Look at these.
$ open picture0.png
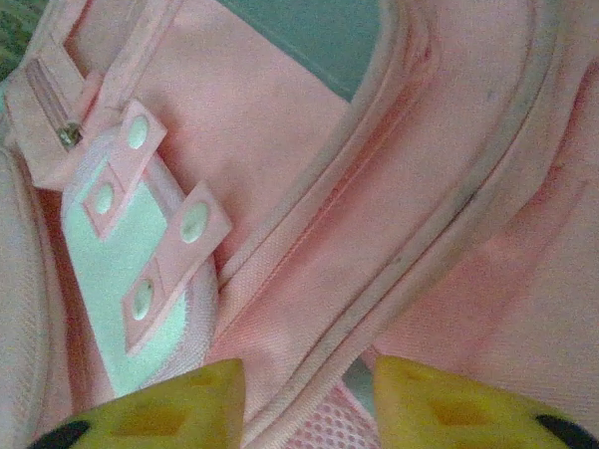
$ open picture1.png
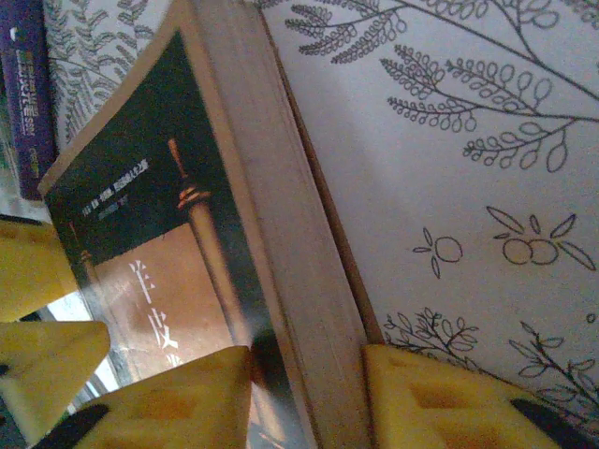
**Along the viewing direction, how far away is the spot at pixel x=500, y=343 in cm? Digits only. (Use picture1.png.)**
7.4

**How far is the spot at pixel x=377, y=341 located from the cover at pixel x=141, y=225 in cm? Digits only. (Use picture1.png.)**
8.0

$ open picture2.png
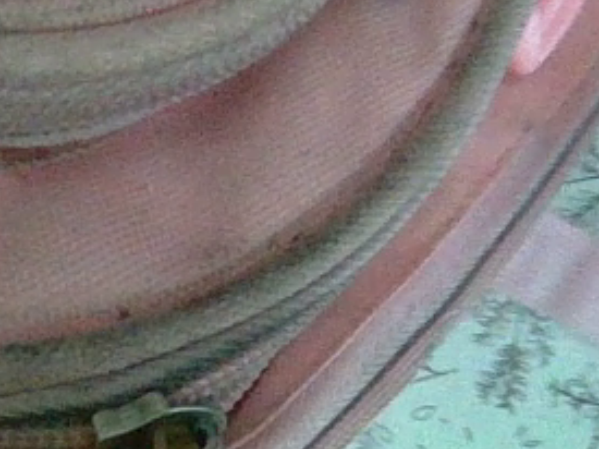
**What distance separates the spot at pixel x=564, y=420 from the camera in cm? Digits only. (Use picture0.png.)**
6.1

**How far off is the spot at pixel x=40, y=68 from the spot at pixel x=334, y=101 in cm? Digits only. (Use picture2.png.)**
4.5

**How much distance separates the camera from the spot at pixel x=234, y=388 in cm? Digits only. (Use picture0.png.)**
8.2

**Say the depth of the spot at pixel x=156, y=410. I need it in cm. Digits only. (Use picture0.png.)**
7.1

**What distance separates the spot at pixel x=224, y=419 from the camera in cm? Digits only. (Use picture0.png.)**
7.2

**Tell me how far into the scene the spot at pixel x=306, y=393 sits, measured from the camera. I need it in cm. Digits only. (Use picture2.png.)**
13.1

